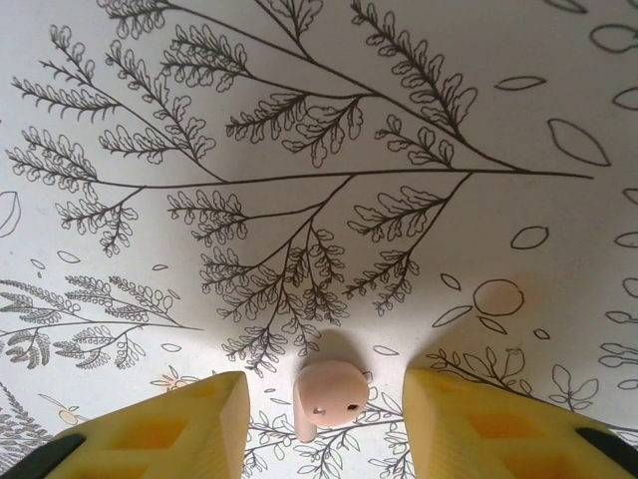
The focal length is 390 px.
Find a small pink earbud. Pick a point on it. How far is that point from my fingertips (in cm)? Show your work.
Where the fingertips would meet: at (326, 387), depth ≈ 9.3 cm
Small pink earbud: at (331, 391), depth ≈ 9.0 cm
Forward = object depth - fingertip depth = 9.0 - 9.3 = -0.3 cm
Right of the fingertips ≈ 0.1 cm
Down from the fingertips ≈ 0.0 cm
Total distance = √(forward² + right² + down²) = √((-0.3)² + 0.1² + 0.0²) = 0.3 cm
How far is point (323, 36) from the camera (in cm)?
6.3
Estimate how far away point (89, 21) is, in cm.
7.2
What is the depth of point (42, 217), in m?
0.100
